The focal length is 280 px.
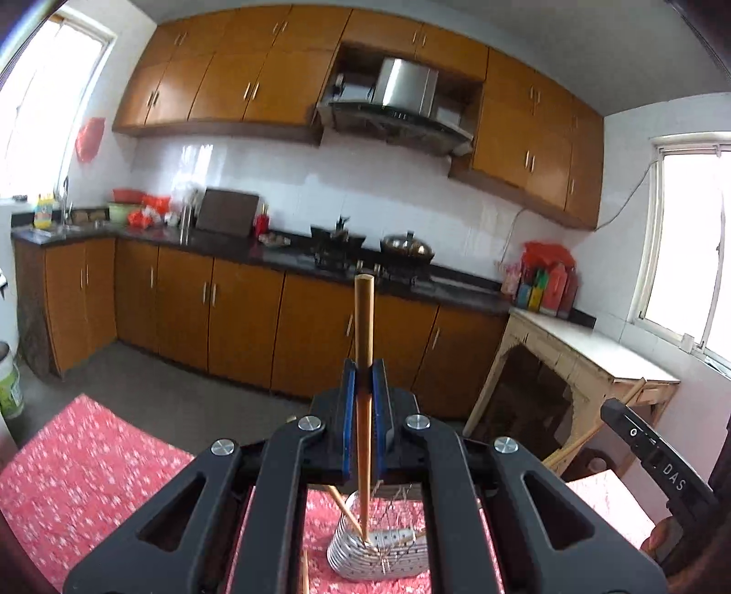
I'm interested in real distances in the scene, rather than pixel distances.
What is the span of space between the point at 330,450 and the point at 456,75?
76.69 inches

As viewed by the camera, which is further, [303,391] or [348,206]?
[348,206]

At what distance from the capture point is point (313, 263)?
55.63 inches

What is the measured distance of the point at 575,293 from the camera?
1.640m

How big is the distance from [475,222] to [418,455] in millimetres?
2009

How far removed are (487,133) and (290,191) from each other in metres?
1.297

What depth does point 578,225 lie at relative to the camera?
5.336ft

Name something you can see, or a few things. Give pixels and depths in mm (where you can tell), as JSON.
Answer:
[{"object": "wooden chopstick", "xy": [364, 366], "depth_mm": 113}, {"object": "lidded wok", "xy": [407, 247], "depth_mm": 1473}, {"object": "metal wire utensil basket", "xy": [379, 548]}]

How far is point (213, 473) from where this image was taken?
0.054 metres

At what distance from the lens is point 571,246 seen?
1.792 meters

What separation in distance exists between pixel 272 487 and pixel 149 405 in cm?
149.0

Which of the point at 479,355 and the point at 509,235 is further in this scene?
the point at 509,235

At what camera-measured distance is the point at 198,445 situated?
93.2 centimetres

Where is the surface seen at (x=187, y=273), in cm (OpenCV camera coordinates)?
(-91.7, -11.8, 125.1)

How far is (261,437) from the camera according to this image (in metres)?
1.133

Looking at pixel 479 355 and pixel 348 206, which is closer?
pixel 479 355

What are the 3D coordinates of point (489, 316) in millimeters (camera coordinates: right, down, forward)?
(657, 106, 1384)

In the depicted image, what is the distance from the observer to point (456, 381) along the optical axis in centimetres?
148.4
